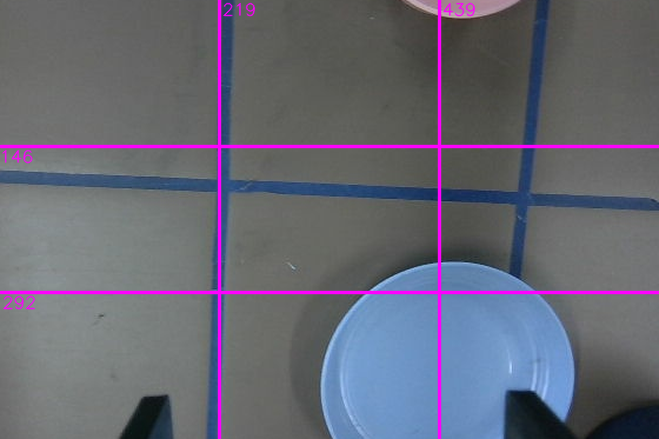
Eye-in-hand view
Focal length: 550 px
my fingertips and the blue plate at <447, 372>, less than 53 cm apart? Yes.
